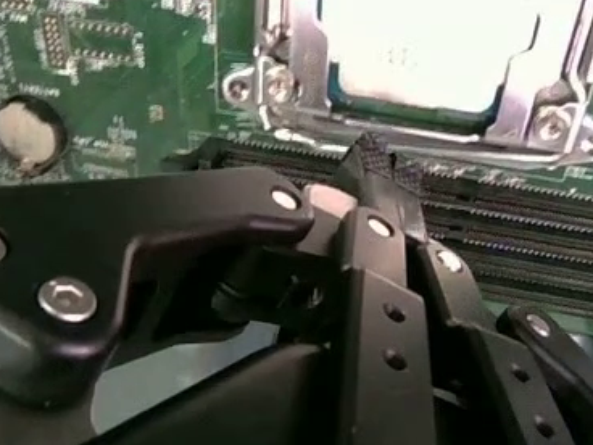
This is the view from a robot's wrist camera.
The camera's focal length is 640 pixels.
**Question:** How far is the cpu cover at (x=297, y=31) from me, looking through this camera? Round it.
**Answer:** 0.16 m

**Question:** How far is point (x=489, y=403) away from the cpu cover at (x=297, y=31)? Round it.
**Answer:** 0.10 m

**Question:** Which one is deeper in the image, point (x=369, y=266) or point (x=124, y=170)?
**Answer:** Point (x=124, y=170)

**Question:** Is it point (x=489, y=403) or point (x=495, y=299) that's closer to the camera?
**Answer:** Point (x=489, y=403)

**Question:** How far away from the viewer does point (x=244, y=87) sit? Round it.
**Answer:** 0.18 m

